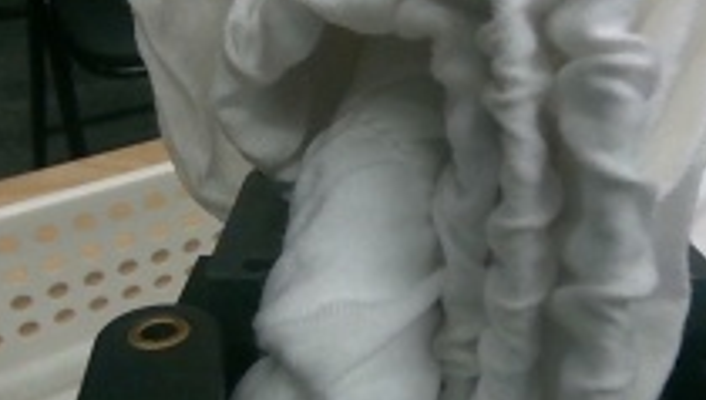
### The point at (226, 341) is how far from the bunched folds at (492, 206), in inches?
About 1.3 inches.

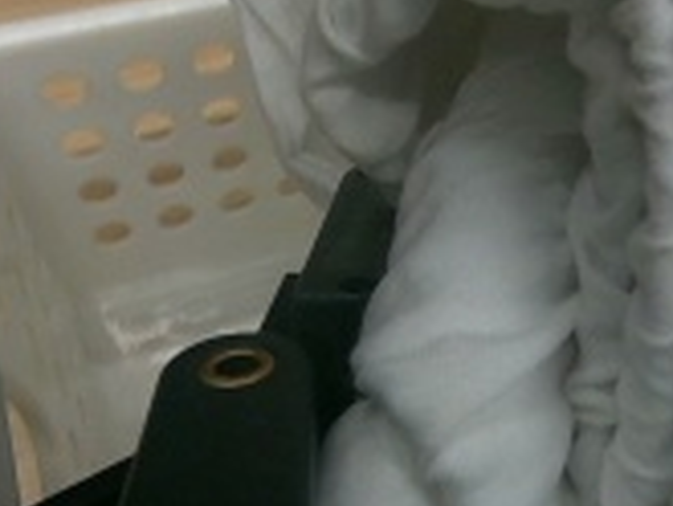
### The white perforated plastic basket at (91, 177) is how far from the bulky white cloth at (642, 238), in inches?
About 6.4 inches.

